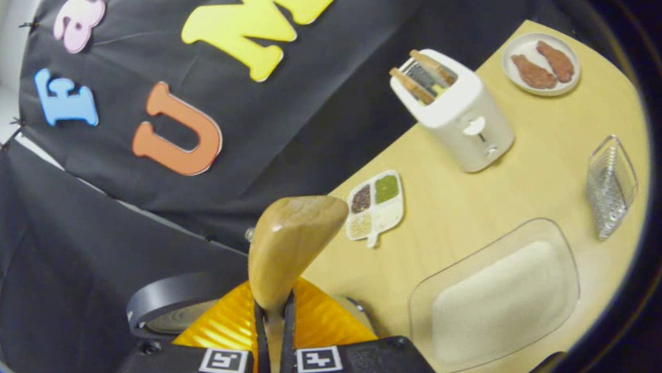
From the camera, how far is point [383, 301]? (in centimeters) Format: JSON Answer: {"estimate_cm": 43.6}
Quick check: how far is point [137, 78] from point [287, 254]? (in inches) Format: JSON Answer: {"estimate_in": 30.6}
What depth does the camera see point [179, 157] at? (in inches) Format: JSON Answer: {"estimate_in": 27.5}
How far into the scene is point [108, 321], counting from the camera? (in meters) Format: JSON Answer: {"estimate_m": 0.513}
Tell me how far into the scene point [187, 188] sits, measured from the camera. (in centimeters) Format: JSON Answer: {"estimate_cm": 76.9}
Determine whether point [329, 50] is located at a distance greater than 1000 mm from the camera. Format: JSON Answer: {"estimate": false}
